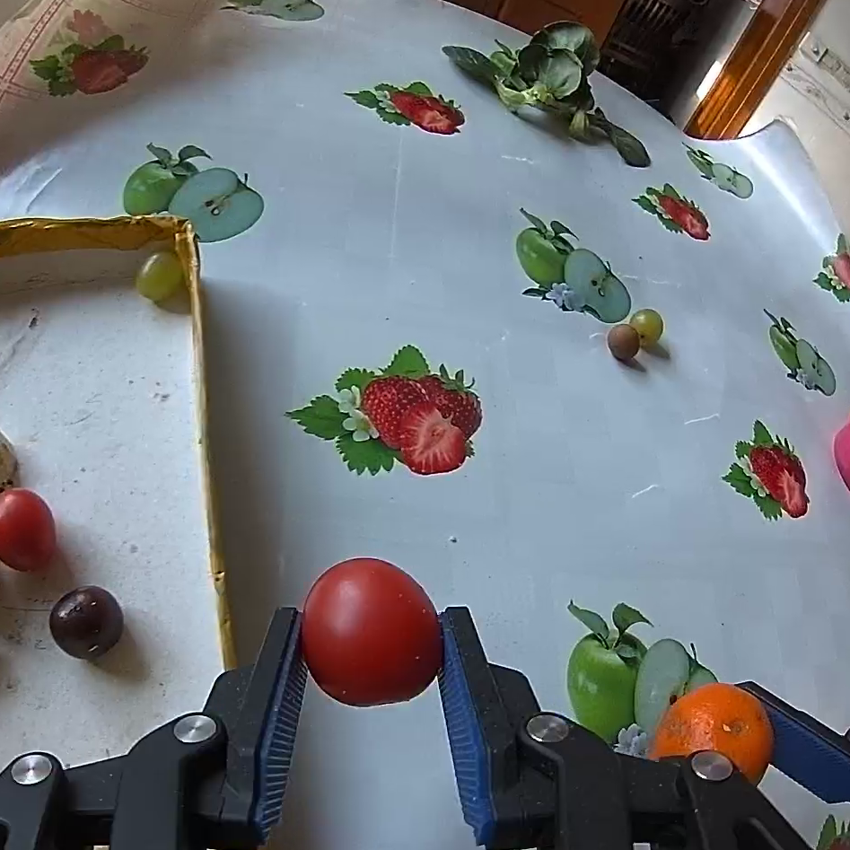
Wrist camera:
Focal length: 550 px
If the red tomato at (x=369, y=623) were perfectly sharp in this shot, would any blur on the brown fruit at (x=623, y=344) come from it being in front of the focus or behind the focus?
=> behind the focus
Rebuilding this photo as paper cutout layers, should the brown fruit at (x=623, y=344) be placed in front of the red tomato at (x=369, y=623)?
=> no
To keep a tool well away from the red tomato at (x=369, y=623), on which side of the brown fruit at (x=623, y=344) should it wait, right or left in the image?
=> right
With y measured downward from the top of the image, whose center has the lower y number, the red tomato at (x=369, y=623) or the brown fruit at (x=623, y=344)?
=> the brown fruit
Which side of the red tomato at (x=369, y=623) is the inner side, facing the brown fruit at (x=623, y=344), in the image, left or right?
=> right
